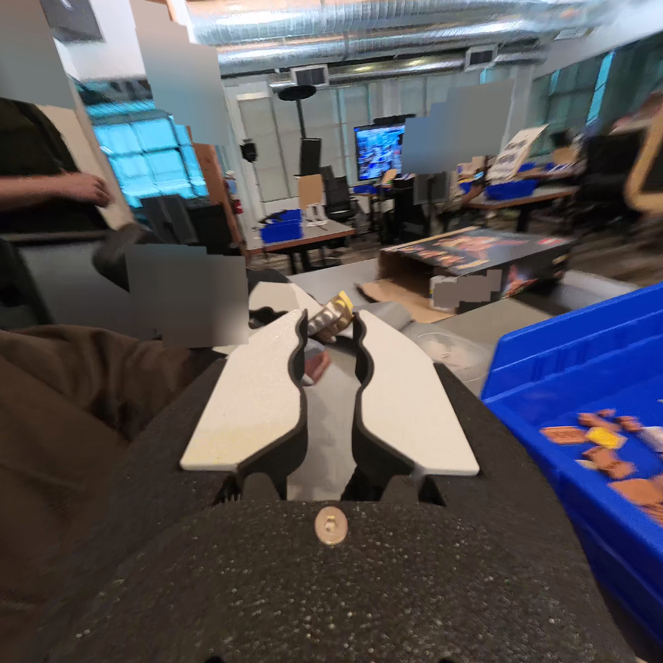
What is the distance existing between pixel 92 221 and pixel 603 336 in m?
1.22

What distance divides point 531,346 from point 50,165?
1258mm

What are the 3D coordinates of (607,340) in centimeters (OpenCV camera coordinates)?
(23.3, 0.7, 23.5)

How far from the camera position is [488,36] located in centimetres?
445.4

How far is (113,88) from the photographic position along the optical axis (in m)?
3.73

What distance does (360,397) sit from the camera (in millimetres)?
81

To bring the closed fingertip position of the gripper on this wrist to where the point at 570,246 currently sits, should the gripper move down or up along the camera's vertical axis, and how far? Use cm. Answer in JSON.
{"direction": "up", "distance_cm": 15.3}

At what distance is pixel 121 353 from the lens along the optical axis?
377mm

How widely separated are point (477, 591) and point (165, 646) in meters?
0.04

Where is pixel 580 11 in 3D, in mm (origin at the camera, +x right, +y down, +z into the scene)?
(3904, -5012, 4353)

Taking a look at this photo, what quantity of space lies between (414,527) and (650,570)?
0.18 meters

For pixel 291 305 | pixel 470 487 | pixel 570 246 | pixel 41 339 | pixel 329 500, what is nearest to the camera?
pixel 470 487

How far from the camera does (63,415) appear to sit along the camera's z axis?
294 mm

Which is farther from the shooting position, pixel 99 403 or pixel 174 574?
pixel 99 403

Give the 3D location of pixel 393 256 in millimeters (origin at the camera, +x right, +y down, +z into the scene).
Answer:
(150, -184, 679)

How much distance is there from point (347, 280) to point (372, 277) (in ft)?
0.22

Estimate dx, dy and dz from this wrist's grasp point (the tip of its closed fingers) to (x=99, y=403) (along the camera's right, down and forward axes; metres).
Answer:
(-0.285, 0.097, 0.198)

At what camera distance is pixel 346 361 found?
0.42 metres

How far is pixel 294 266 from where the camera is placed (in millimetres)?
2887

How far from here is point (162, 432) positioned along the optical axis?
69 mm

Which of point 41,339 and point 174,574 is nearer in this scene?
point 174,574

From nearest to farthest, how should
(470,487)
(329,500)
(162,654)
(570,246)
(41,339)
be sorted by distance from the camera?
(162,654) → (470,487) → (329,500) → (41,339) → (570,246)

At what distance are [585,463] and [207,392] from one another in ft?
0.91

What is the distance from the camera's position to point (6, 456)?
23.7cm

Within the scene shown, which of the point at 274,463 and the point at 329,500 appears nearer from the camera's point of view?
the point at 274,463

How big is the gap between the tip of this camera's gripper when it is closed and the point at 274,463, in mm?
87

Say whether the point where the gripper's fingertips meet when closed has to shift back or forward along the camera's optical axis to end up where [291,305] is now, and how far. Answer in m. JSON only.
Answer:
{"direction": "forward", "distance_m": 0.030}
